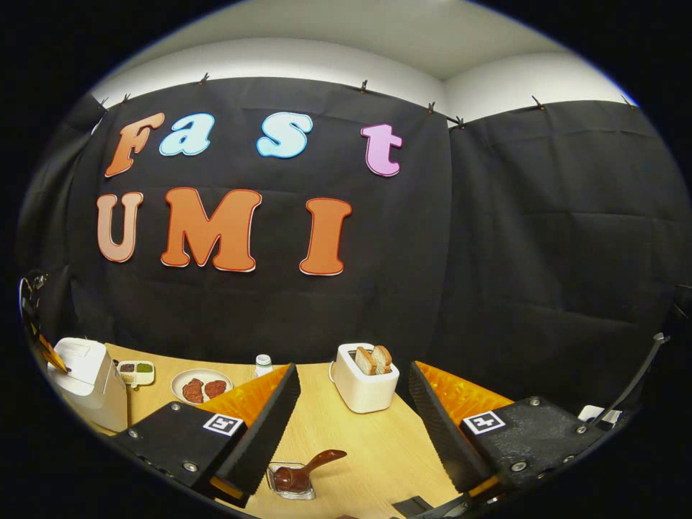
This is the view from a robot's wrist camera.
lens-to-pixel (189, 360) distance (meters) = 0.625
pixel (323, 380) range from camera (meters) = 0.653
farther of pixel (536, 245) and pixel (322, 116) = pixel (322, 116)
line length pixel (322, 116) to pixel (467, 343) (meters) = 1.160
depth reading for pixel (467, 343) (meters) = 0.758
